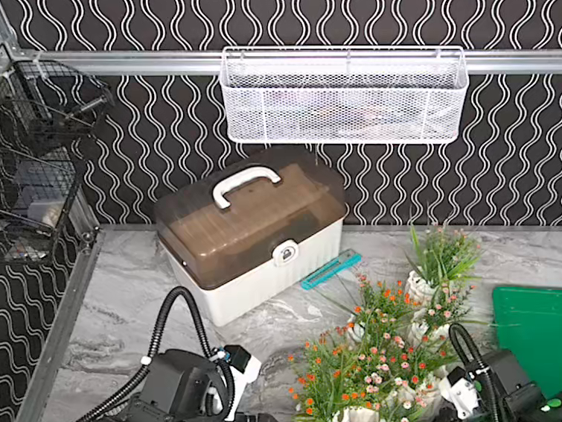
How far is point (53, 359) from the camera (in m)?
1.066
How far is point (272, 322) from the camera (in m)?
1.074
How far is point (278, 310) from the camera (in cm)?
109.0
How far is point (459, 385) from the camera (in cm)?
81.2
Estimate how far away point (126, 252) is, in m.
1.192
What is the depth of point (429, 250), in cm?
103.1
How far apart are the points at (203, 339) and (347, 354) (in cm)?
26.3
